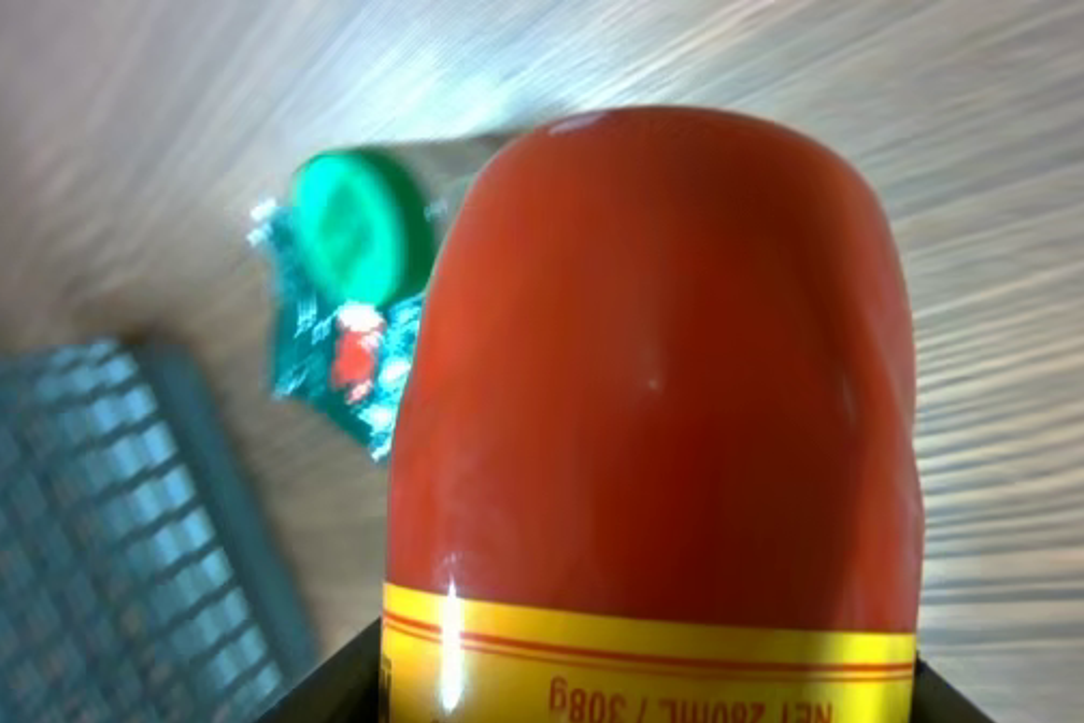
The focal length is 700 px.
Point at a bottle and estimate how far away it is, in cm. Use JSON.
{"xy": [659, 506], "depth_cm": 6.1}
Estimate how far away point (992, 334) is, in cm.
25.7
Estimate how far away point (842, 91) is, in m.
0.255
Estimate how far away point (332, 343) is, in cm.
43.1
